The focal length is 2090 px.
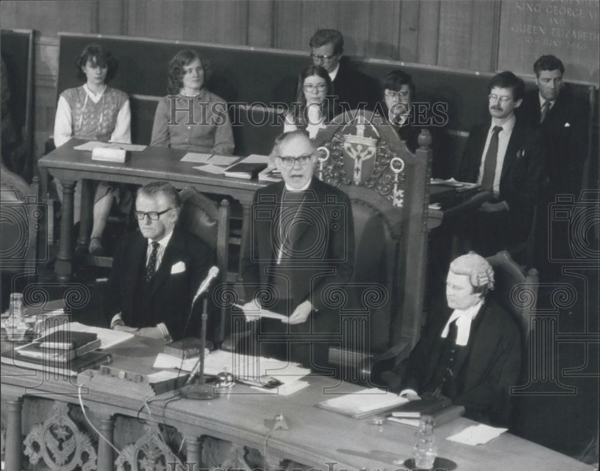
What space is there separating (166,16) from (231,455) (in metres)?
4.45

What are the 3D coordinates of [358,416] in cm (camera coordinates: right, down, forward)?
(18, 57, 654)

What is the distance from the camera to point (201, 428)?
6555 millimetres

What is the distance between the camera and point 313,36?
11.1m

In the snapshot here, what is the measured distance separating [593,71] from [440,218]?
111 centimetres

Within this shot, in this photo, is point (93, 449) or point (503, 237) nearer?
point (93, 449)

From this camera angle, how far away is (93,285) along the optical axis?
1010 cm

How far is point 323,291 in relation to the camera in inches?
352

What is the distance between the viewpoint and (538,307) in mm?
9922

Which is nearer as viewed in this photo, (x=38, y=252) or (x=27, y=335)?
(x=27, y=335)

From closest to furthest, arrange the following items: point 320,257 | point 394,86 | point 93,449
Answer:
point 93,449
point 320,257
point 394,86

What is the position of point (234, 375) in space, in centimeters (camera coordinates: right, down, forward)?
(-22, 48, 710)

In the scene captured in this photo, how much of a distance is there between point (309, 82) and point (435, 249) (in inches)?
45.1

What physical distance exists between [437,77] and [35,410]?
4.10 metres

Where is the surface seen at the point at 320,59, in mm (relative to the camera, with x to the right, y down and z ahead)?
(107, -933, 11086)

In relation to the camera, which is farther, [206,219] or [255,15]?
[255,15]

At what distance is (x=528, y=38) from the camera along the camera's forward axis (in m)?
9.87

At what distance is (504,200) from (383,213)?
4.97ft

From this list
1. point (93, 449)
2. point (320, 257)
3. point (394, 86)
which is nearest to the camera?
point (93, 449)

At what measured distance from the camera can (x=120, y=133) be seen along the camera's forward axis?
10.9m

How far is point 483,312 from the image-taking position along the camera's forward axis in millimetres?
7504

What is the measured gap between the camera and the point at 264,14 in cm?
1104

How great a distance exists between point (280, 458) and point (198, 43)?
16.0ft
